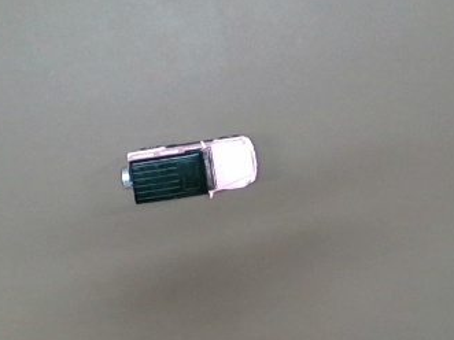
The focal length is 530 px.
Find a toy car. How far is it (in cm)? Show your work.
Position in the image: (217, 165)
Edge pixels: (123, 180), (256, 161)
Apparent size = √((256 - 123)² + (180 - 161)²) = 134 px
Real size ≈ 13.2 cm
Depth = focal length × real size / apparent size = 530 × 13.2 / 134 = 52.2 cm
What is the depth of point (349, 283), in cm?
57.6
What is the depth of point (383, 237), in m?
0.57
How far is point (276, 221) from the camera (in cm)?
56.3
